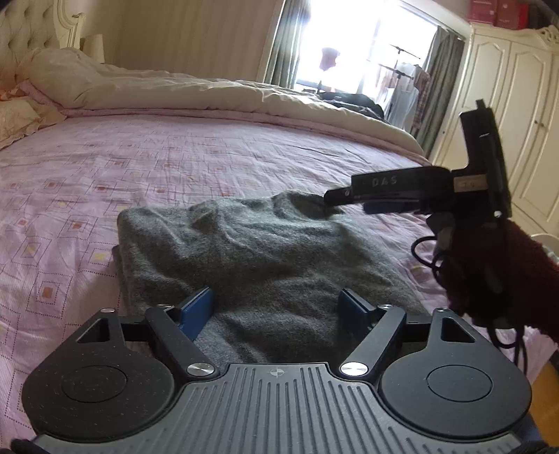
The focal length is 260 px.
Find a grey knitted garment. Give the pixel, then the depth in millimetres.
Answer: (252, 251), 171 millimetres
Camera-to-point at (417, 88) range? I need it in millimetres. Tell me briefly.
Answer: It's about 1911 millimetres away.
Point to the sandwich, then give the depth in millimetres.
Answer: I don't see any sandwich in this image.
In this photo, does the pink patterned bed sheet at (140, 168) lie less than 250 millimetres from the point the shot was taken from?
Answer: no
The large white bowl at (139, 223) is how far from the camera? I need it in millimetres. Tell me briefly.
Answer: I don't see a large white bowl.
